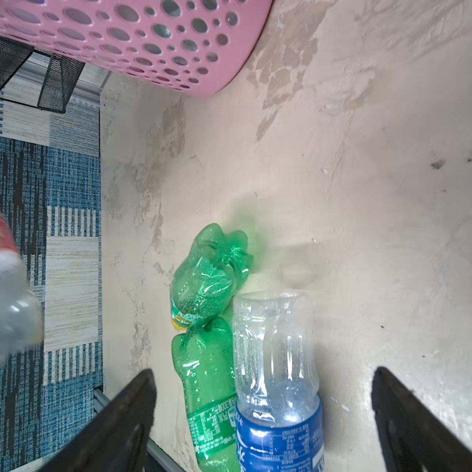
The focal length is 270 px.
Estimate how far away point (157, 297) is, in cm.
42.1
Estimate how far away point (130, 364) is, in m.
0.50
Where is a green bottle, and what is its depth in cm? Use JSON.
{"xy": [210, 276], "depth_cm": 21.7}
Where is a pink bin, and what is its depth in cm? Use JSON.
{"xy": [181, 45], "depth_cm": 23.2}
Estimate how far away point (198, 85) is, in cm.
28.9
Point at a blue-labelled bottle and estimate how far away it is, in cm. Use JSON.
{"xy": [279, 407], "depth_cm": 17.0}
